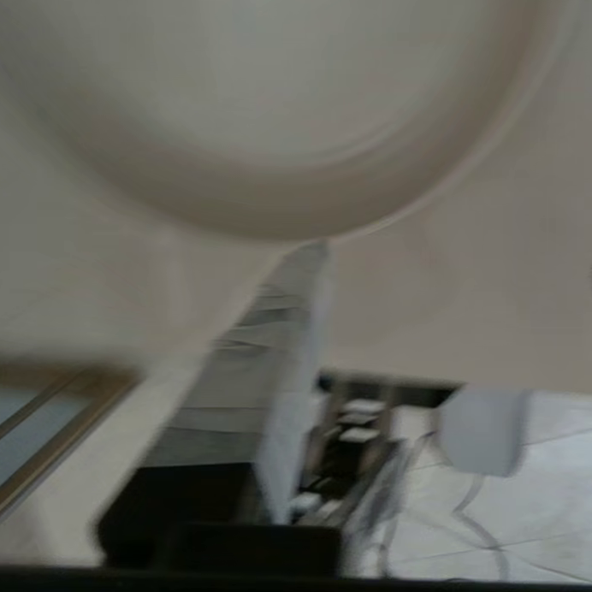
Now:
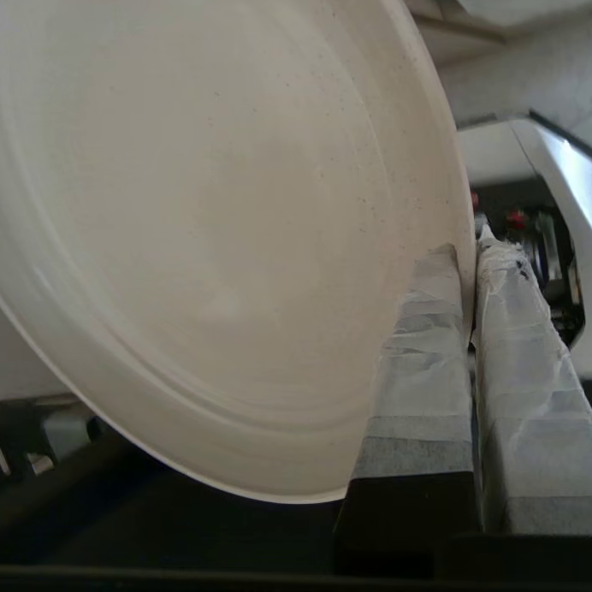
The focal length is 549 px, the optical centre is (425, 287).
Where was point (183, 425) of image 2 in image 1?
out of view
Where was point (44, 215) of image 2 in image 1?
out of view
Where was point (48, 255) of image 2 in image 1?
out of view
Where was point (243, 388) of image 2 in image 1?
out of view
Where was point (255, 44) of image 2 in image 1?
out of view
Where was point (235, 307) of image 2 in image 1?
out of view
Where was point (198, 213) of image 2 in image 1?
out of view
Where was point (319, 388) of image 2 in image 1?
out of view
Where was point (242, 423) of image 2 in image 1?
out of view
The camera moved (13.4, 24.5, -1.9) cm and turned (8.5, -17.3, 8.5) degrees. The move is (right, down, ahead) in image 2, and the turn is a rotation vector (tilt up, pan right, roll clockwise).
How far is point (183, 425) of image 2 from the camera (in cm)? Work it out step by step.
Match in image 1: out of view, so can't triangulate
Depth by eye ≈ 21.4 cm
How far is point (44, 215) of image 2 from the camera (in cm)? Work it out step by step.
Match in image 1: out of view, so can't triangulate
Depth by eye ≈ 20.4 cm
